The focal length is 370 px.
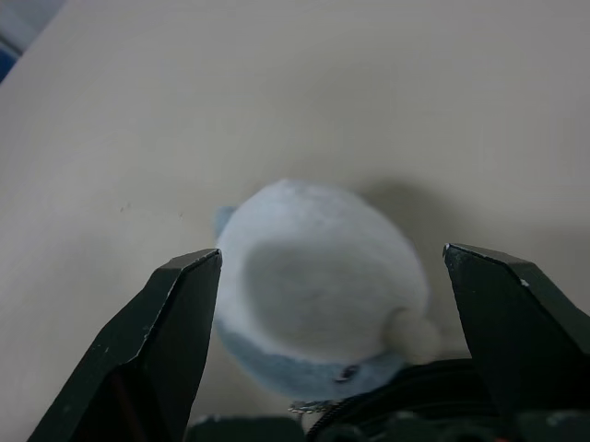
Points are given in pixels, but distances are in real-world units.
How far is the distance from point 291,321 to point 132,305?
50mm

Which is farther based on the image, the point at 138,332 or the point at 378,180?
the point at 378,180

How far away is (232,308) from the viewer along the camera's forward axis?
110mm

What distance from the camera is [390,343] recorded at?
0.102m

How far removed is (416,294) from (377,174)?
0.213 ft

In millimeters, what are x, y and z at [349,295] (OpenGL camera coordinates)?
(17, -21, -103)

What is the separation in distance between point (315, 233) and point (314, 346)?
0.107ft

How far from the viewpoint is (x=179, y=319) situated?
70 millimetres

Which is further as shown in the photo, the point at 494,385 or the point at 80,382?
the point at 494,385

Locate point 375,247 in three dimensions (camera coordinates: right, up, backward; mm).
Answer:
(25, -8, -106)

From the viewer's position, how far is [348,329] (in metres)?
0.103

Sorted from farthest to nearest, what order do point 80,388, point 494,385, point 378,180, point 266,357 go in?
1. point 378,180
2. point 266,357
3. point 494,385
4. point 80,388

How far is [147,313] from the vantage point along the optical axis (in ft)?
0.216

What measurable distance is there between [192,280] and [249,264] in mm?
29

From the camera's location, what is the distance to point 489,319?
80mm

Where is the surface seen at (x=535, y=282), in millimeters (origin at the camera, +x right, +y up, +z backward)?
(49, -12, -71)

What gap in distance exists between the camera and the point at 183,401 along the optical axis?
0.073 meters

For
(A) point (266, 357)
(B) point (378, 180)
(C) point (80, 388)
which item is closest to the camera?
(C) point (80, 388)

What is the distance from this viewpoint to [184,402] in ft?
0.239

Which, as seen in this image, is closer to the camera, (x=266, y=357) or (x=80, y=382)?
(x=80, y=382)

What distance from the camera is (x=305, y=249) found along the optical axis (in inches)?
4.16

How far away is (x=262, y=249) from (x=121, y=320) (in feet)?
0.155

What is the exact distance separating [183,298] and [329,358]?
51 millimetres
